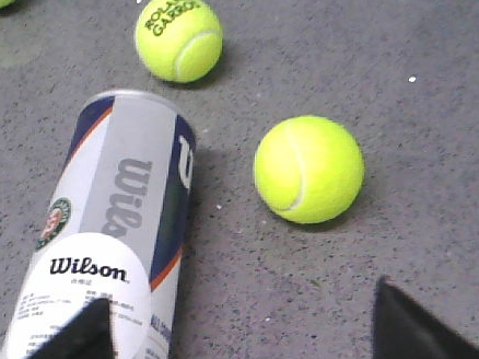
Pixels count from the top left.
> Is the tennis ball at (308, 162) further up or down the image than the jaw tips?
Up.
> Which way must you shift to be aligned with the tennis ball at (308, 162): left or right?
Right.
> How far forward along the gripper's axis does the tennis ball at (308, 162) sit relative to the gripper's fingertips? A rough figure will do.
0.20 meters.
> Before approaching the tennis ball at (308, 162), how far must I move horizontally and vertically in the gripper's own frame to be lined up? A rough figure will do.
0.04 meters to the right, then 0.03 meters down.
